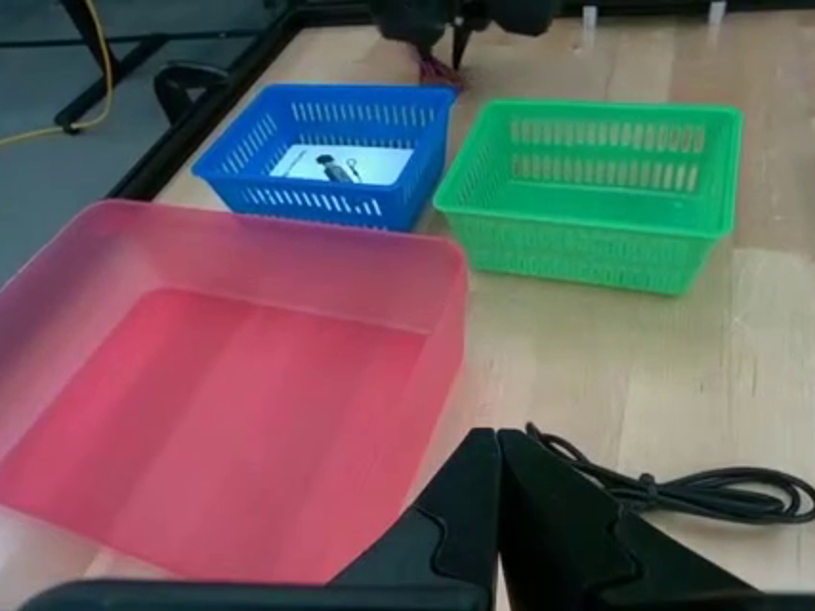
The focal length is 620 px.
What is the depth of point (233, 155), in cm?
44.0
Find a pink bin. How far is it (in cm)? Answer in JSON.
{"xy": [182, 398], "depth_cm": 35.8}
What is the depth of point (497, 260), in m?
0.36
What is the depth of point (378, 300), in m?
0.36
